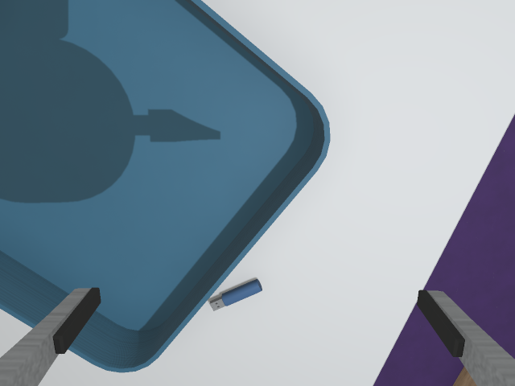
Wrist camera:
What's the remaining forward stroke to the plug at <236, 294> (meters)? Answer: 0.204 meters along the approach axis.
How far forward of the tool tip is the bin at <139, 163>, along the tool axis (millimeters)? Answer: It's 212 millimeters.
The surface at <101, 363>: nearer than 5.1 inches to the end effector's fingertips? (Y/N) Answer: N.
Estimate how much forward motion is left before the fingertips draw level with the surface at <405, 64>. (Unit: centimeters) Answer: Roughly 21.9 centimeters.
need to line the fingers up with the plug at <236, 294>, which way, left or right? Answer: For the plug at <236, 294>, it's left.
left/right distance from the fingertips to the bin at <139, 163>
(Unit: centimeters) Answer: Around 9.6 centimeters left.
